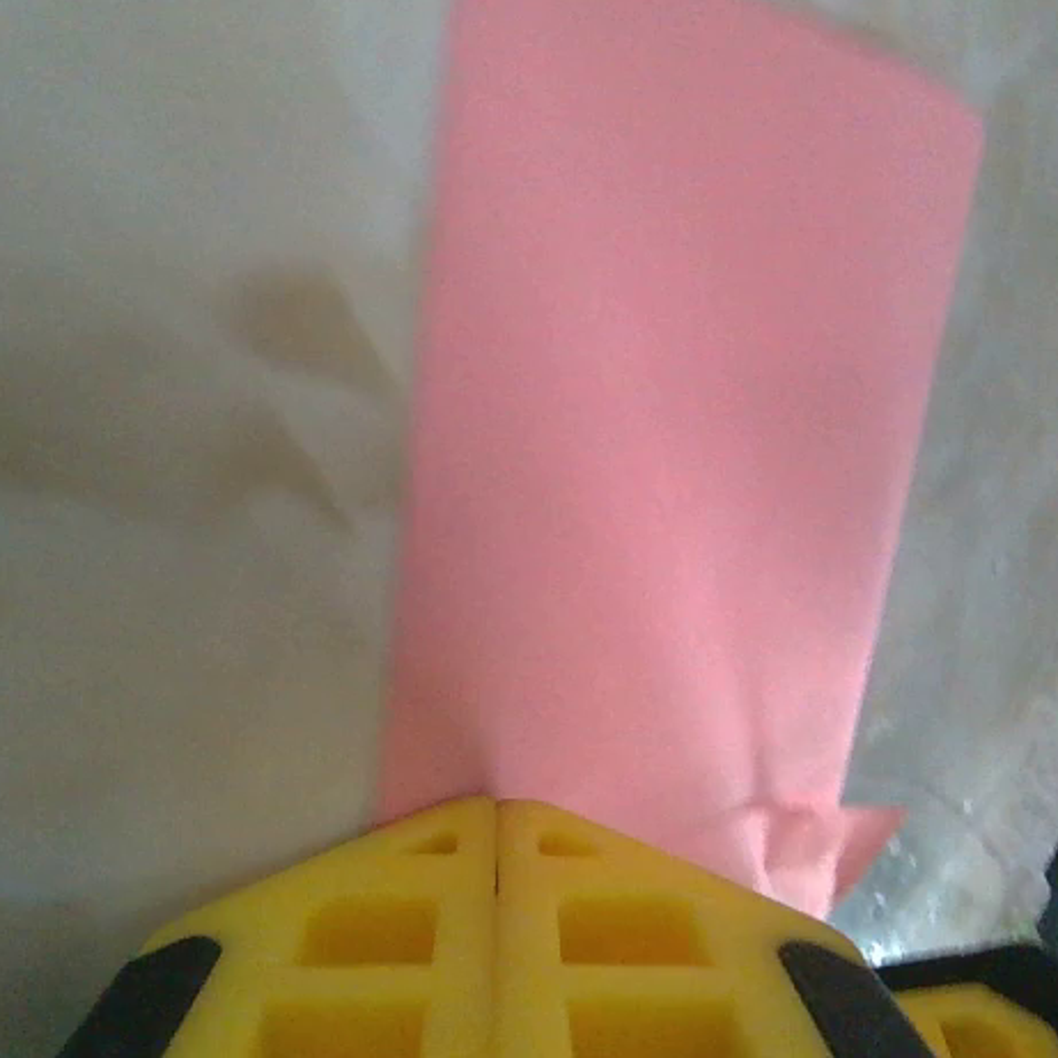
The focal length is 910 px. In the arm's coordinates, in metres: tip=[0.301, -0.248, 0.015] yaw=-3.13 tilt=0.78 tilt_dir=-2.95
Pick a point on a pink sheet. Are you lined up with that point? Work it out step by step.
Pink sheet: pixel (705, 198)
Going straight down, the gripper lands at: (484, 835)
Offset right in the image ≈ 0.029 m
Offset up in the image ≈ 0.064 m
Image right, in the arm's axes = (cos(yaw), sin(yaw)) = (cos(-3.13), sin(-3.13)) = (-1.000, -0.012)
Image up, in the arm's axes = (-sin(yaw), cos(yaw)) = (0.012, -1.000)
Move = offset right × image right + offset up × image up = 0.029 × (-1.000, -0.012) + 0.064 × (0.012, -1.000) = (-0.028, -0.064) m
Target = tip + move = (0.301, -0.248) + (-0.028, -0.064) = (0.273, -0.312) m
Distance to move = √((-0.028)² + (-0.064)²) = 0.070 m
Lined up (within 0.02 m)? 0.070 ≥ 0.02, so no
